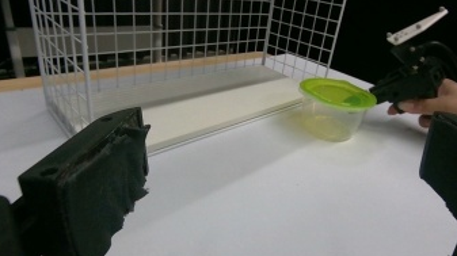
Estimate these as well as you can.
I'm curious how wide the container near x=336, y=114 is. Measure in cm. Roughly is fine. 8
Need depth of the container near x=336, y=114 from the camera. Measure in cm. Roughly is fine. 39
